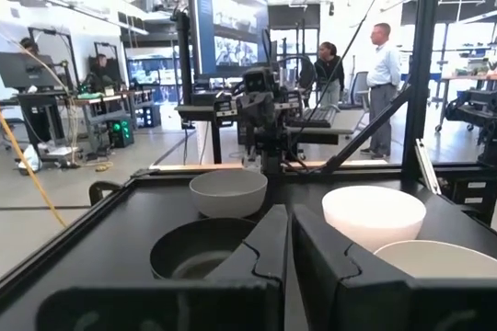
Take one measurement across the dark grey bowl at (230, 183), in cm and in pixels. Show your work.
Physical size: about 14.0 cm
Edge pixels: (191, 193), (265, 193)
Apparent size = 265 - 191 = 74 px
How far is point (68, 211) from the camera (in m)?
2.838
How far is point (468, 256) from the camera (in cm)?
34.4
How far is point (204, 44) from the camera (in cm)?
124.0
